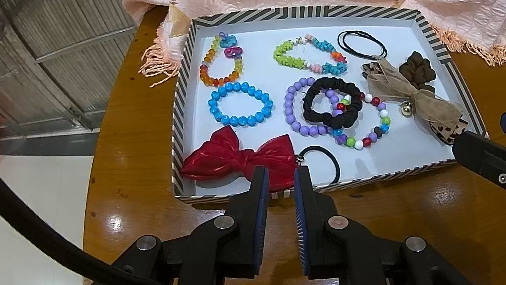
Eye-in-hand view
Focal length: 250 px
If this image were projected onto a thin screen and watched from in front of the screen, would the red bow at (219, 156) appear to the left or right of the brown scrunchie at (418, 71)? left
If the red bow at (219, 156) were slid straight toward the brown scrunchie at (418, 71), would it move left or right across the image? right
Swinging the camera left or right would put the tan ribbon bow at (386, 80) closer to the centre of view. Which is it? right
